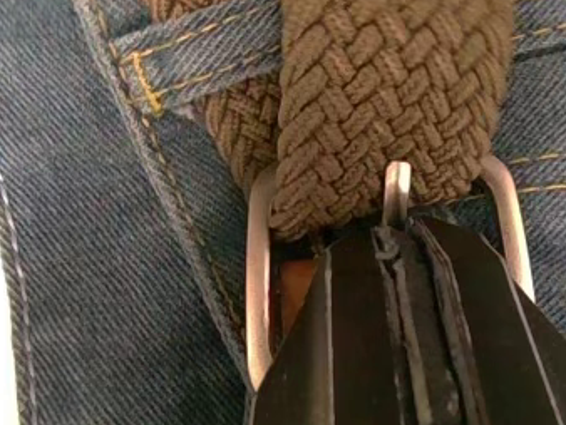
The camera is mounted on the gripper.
Are the camera and the braided belt at (385, 44) more than 18 cm apart? Write 1 for yes and 0 for no.
0
I need to know which of the silver buckle at (257, 275) and point (5, 248) is farther from the camera.
Point (5, 248)
Tell me the distance from the camera to point (382, 189).
Approximately 8.7 cm
Roughly how far is the braided belt at (385, 44) from point (5, 248) in the actual scene?
Approximately 7.6 cm
Tell me the distance from the viewpoint to point (260, 201).
Approximately 9.4 cm
